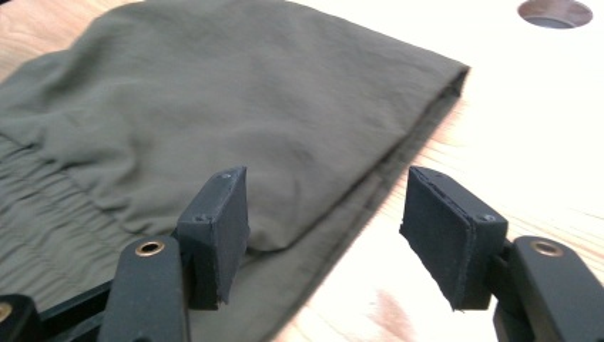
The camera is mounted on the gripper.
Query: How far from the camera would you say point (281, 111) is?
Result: About 19.0 centimeters
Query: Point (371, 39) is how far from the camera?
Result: About 21.5 centimeters
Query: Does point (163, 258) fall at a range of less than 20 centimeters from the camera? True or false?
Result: True
